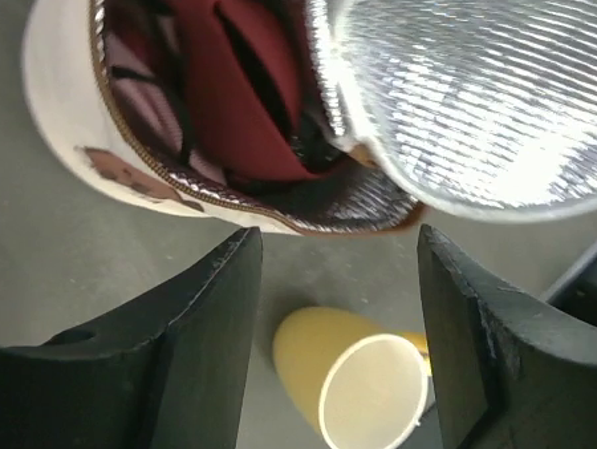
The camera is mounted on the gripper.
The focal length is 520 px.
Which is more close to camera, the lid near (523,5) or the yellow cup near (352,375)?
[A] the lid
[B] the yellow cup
A
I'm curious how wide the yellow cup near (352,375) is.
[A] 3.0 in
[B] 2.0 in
A
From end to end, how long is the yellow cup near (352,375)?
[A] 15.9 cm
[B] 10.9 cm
B
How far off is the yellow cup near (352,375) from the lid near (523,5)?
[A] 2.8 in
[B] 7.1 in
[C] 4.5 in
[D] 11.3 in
D
